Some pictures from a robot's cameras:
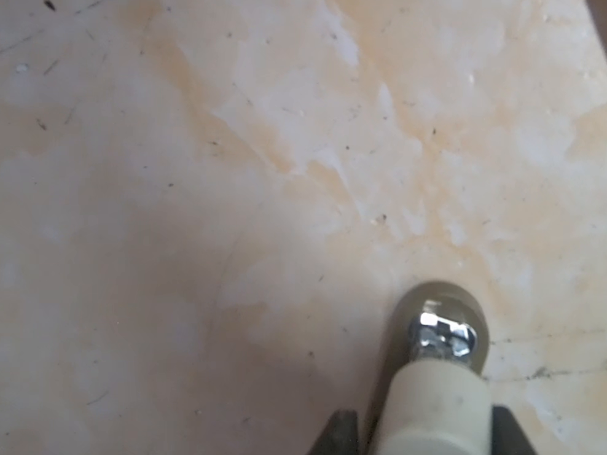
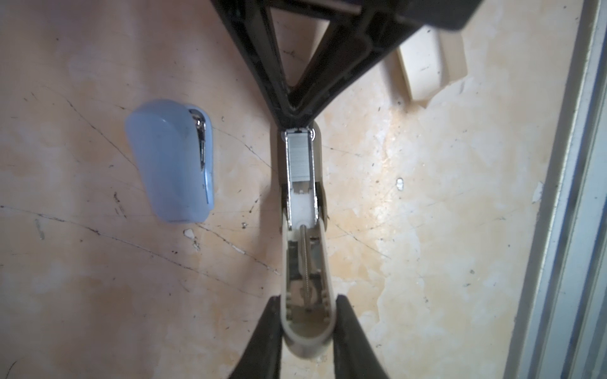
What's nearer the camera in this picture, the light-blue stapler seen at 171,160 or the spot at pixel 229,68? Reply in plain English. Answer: That's the light-blue stapler seen at 171,160.
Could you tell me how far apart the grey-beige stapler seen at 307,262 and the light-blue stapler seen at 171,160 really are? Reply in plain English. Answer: That's roughly 78 millimetres.
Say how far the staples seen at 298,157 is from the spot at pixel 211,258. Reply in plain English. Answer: 88 millimetres
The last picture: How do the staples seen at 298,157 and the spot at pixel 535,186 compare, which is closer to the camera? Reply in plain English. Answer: The staples seen at 298,157 is closer.
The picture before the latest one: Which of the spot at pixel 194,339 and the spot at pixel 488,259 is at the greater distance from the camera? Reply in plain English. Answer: I think the spot at pixel 194,339.
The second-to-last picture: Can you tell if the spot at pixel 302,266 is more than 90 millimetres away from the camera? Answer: Yep.
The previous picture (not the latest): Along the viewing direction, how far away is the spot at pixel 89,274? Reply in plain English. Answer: It's about 148 millimetres away.
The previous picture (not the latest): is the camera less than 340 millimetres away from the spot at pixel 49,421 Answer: Yep.
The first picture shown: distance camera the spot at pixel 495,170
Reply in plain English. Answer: About 103 millimetres from the camera.
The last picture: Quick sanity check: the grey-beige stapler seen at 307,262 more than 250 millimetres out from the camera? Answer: Nope.
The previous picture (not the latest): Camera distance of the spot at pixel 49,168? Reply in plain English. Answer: About 144 millimetres from the camera.
